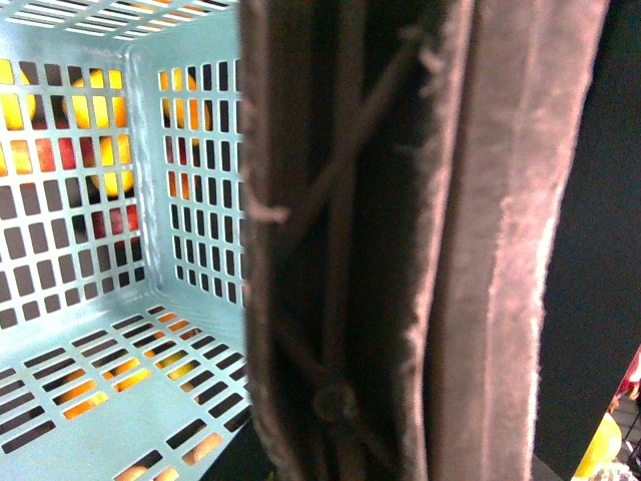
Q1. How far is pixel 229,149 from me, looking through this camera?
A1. around 28.1 centimetres

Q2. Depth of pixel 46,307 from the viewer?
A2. around 29.1 centimetres

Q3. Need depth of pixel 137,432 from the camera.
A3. around 22.5 centimetres

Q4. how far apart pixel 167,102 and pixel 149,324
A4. around 17.0 centimetres

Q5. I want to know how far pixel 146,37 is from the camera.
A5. around 27.3 centimetres

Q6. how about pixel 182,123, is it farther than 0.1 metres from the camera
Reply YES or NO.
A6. YES

